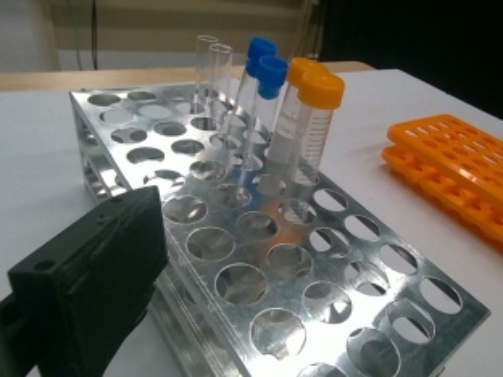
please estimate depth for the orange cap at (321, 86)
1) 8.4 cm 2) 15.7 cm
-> 2
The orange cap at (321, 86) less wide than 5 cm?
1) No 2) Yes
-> 2
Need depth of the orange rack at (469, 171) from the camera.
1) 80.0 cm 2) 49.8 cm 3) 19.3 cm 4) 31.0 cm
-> 4
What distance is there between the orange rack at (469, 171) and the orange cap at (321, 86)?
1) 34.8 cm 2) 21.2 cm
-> 2
